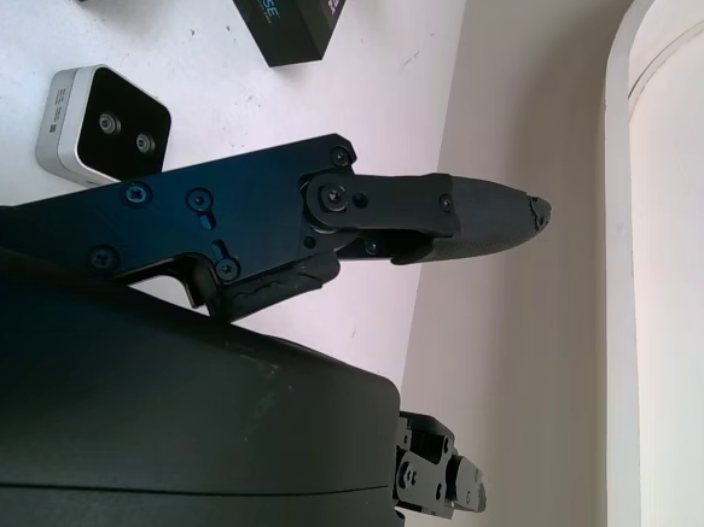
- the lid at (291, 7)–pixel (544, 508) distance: 656 millimeters
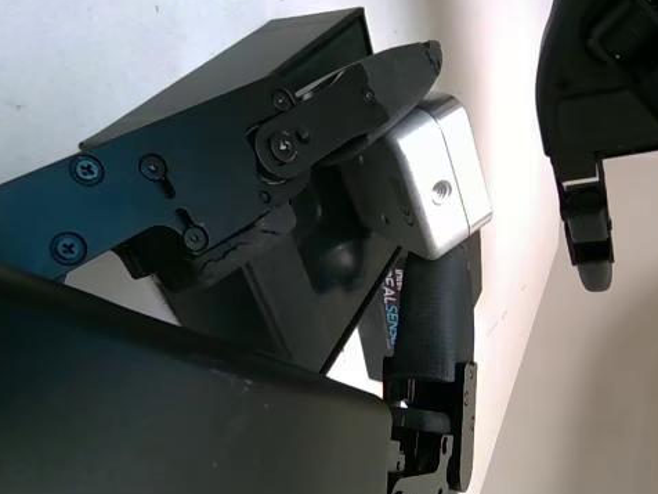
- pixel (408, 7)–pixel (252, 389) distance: 249 millimeters
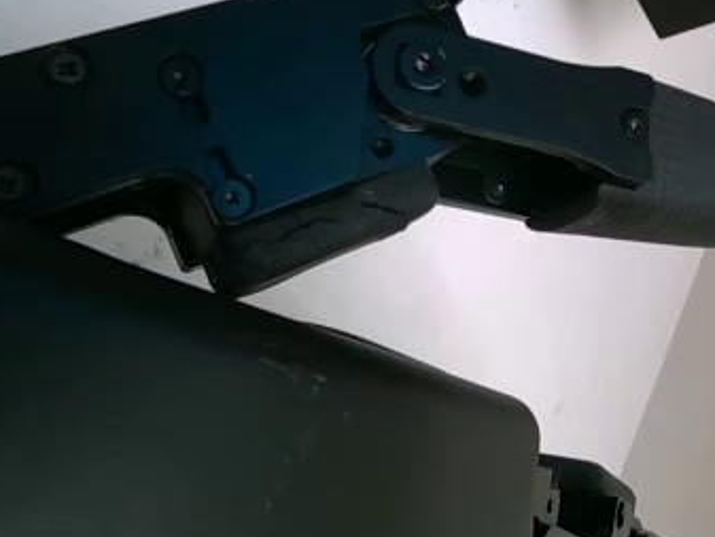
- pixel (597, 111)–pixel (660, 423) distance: 628 millimeters
